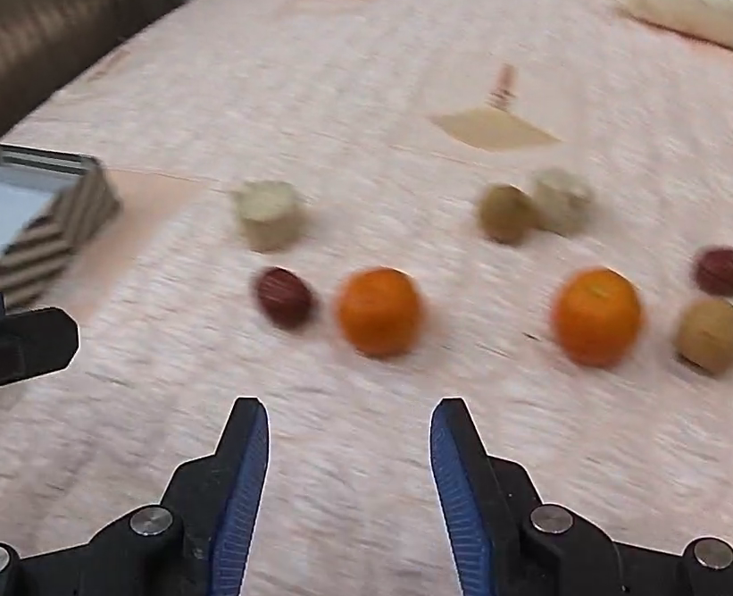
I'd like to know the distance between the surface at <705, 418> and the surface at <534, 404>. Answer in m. 0.065 m
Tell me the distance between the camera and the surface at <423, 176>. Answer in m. 0.275 m
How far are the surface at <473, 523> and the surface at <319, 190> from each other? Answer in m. 0.218 m
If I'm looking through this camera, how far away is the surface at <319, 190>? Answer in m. 0.278 m
